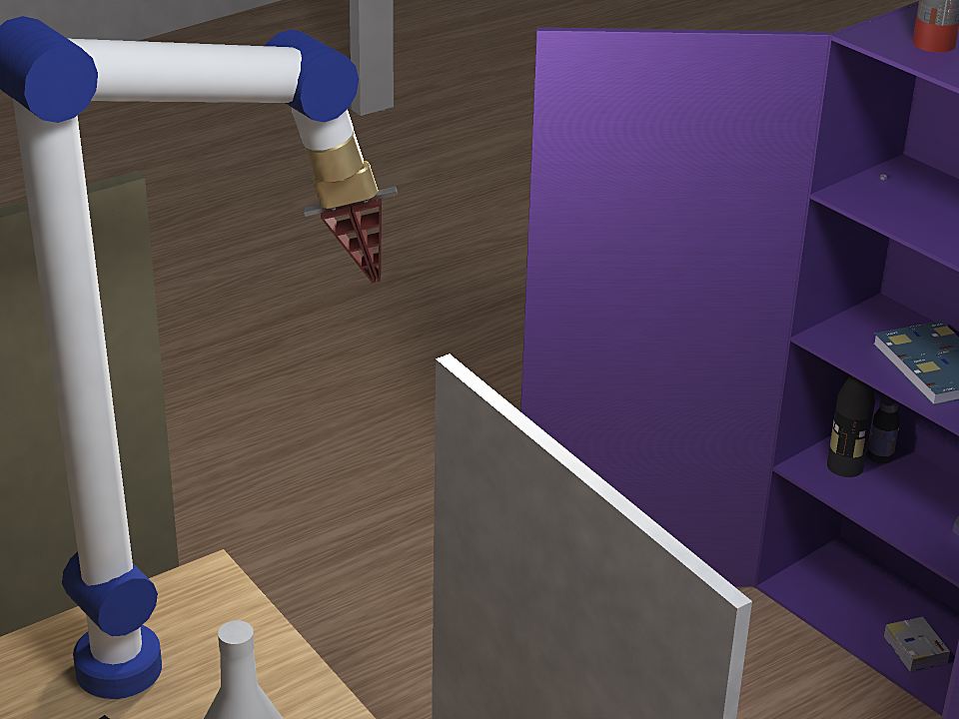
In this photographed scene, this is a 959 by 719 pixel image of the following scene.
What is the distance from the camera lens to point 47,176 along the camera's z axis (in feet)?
5.22

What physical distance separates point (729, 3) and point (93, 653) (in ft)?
12.72

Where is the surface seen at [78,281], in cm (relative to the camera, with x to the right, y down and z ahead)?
(-36.2, -7.1, 165.7)

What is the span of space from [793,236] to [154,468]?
1089 millimetres

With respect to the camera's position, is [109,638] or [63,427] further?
[109,638]

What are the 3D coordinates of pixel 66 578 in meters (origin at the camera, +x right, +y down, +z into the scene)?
(-0.425, 0.225, 1.884)

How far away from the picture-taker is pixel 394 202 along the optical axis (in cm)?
430.5

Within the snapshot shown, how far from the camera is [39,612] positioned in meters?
2.21

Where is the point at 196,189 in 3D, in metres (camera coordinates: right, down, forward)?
(-0.670, -0.403, 4.337)

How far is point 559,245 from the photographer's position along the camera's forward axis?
2787 mm

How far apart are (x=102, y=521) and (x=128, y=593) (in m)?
0.09

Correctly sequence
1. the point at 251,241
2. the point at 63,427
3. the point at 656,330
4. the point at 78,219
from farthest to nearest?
the point at 251,241 > the point at 656,330 > the point at 63,427 > the point at 78,219

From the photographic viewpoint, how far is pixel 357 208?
6.147 feet

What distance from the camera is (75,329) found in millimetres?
1681

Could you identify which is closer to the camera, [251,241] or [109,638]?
[109,638]

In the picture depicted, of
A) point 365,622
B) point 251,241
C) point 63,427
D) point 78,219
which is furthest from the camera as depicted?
point 251,241

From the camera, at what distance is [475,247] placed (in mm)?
4136

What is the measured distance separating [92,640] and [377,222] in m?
0.53

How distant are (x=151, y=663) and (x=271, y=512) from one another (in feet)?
4.58

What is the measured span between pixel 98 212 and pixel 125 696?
1.709 feet

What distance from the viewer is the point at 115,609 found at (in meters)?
1.85

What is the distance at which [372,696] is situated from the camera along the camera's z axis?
292.3cm
